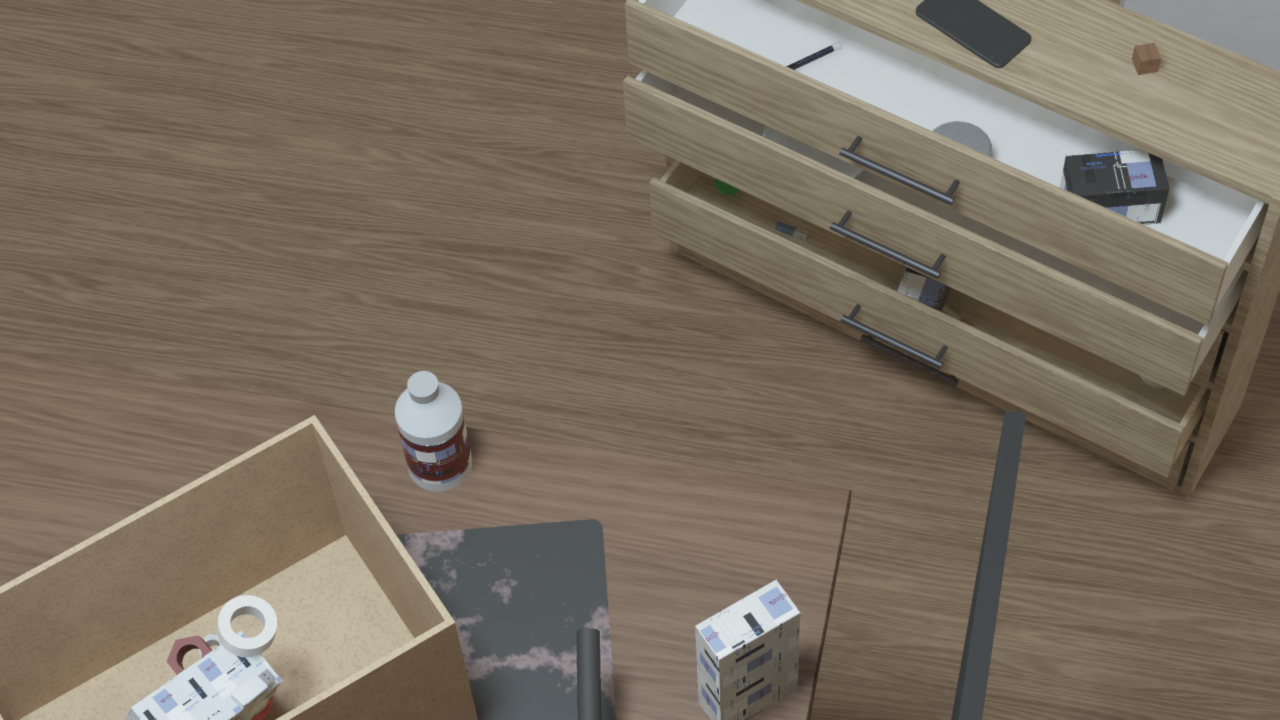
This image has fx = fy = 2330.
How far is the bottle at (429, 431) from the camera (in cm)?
229.4
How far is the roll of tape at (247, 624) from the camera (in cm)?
221.3
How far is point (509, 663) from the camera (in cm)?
227.0
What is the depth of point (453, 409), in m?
2.297
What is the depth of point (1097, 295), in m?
2.895
